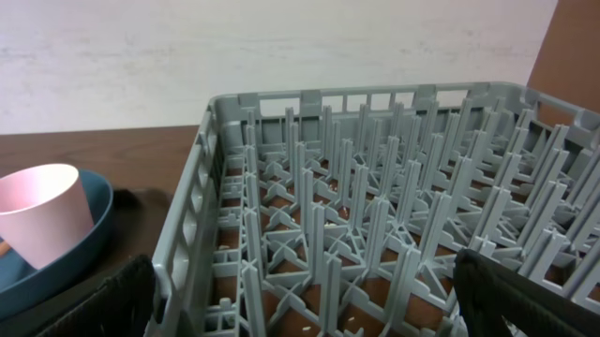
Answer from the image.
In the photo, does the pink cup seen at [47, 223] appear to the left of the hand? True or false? True
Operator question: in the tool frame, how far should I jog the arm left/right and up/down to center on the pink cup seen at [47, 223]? Left: 21.2 centimeters / down: 7.8 centimeters
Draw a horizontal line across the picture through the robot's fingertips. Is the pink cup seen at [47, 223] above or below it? Above
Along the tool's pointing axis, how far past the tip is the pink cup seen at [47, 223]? 13.8 centimeters
